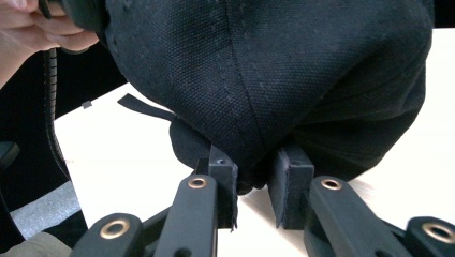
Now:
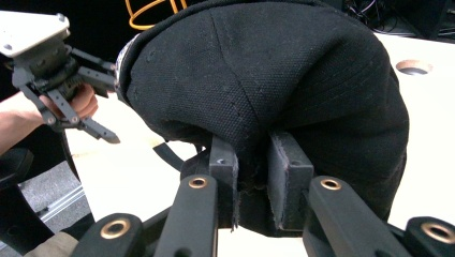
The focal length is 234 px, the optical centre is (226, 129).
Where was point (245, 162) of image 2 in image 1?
on the gripper
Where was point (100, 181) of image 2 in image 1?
[88, 167]
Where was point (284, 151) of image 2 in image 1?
moved
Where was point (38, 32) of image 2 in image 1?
out of view
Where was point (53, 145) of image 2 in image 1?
[44, 172]
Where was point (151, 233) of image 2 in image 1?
on the gripper
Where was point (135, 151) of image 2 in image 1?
[129, 138]
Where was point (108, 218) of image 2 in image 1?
on the gripper
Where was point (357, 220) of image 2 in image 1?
on the gripper
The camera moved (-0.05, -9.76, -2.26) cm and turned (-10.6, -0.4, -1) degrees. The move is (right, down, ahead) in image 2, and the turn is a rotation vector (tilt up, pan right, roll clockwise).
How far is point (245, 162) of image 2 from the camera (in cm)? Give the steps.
Same point in image 1: it moves with the camera, so can't triangulate
Estimated depth: about 8.4 cm
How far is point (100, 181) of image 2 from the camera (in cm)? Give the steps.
Same point in image 1: (88, 167)
Lens distortion: small
Corrected for the turn = (88, 167) rotated by (10.6, 0.4, 1) degrees = (92, 121)
Parallax in y = 121 - 181 = -60 px
Pixels from centre = 121 - 129 = -8 px
Depth = (focal length * move down - pixels from centre * move ahead) / parallax = (234 * (-9.76) - (-8) * (-2.26)) / (-60) = (-2283.84 - 18.08) / (-60) = -2301.92 / (-60) = 38.4 cm
